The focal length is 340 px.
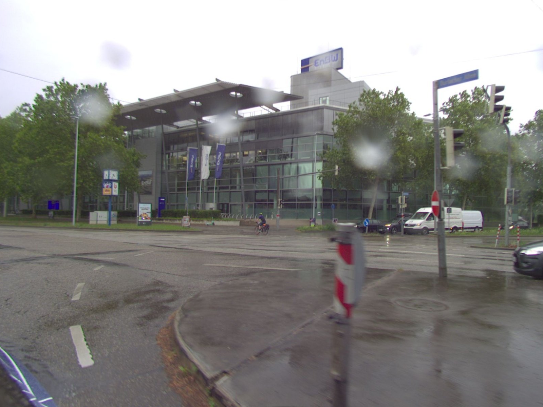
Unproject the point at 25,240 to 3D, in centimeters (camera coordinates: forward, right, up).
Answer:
(1530, -1073, -156)

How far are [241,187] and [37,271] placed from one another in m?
48.2

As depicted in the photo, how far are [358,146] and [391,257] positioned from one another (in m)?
26.0

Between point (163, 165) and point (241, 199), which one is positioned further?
point (163, 165)

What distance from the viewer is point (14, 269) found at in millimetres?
8106

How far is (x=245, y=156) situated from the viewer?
183 feet

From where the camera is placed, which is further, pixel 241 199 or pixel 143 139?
pixel 143 139

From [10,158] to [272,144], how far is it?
1404 inches

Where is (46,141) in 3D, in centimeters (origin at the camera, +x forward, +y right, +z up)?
(3934, -2537, 674)

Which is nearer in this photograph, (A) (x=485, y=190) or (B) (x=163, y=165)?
(A) (x=485, y=190)

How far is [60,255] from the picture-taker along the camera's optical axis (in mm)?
10563

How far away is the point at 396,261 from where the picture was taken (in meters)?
10.8

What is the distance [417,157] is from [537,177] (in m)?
24.4

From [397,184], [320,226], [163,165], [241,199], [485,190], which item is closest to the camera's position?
[320,226]

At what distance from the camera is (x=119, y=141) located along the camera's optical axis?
4827cm

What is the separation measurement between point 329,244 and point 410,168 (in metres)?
24.4

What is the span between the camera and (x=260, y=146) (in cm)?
5411

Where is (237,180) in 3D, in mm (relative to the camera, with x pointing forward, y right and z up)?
(59209, -5820, 3860)

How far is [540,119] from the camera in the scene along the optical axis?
158 ft

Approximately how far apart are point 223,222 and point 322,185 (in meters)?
15.1

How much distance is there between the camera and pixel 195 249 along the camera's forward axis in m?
13.5

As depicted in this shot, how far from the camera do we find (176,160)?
67.9 meters

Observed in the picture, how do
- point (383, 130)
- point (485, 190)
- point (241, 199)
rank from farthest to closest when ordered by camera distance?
point (241, 199) > point (485, 190) > point (383, 130)
